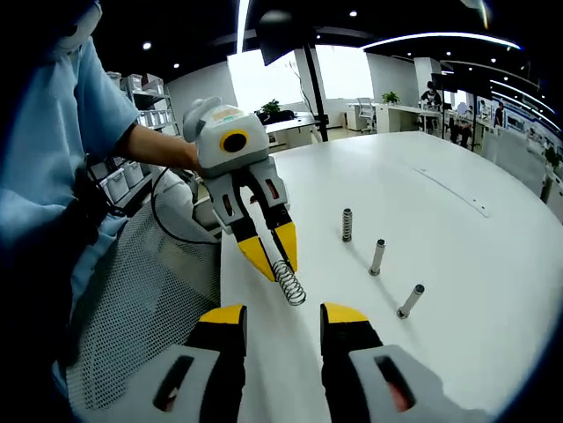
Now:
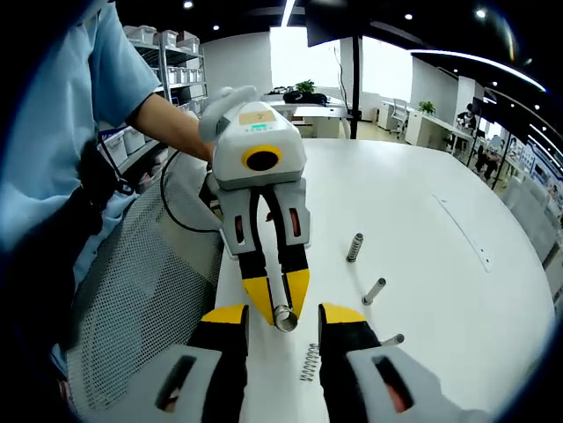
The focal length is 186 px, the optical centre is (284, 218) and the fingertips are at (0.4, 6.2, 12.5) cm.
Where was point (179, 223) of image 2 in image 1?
[172, 236]
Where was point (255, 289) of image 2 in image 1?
[251, 250]
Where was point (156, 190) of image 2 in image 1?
[147, 210]
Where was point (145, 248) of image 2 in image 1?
[143, 267]
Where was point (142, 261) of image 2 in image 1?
[142, 280]
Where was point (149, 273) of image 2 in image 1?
[148, 292]
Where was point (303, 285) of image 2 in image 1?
[292, 238]
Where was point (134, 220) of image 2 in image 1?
[128, 239]
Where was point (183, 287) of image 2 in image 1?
[185, 306]
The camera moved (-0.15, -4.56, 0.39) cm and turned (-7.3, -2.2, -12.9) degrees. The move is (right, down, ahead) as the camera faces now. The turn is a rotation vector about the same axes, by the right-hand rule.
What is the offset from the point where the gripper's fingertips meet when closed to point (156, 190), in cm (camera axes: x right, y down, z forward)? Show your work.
Match in image 1: (147, 210)
Lens distortion: too large to triangulate
Depth by eye ~ 23.6 cm
Right of the camera ~ -19.9 cm
Down from the camera ~ -4.3 cm
Offset = (right, down, depth) - fingertips = (-19.9, -4.3, 23.6) - (0.4, 6.2, 12.5) = (-20.3, -10.5, 11.1) cm
Would closing now pinch that exact spot? no
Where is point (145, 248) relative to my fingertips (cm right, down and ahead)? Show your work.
Match in image 1: (143, 267)
Lens distortion: too large to triangulate
Depth by eye ~ 20.2 cm
Right of the camera ~ -19.2 cm
Down from the camera ~ 4.2 cm
Offset = (right, down, depth) - fingertips = (-19.2, 4.2, 20.2) - (0.4, 6.2, 12.5) = (-19.6, -2.0, 7.7) cm
Would closing now pinch that exact spot? no
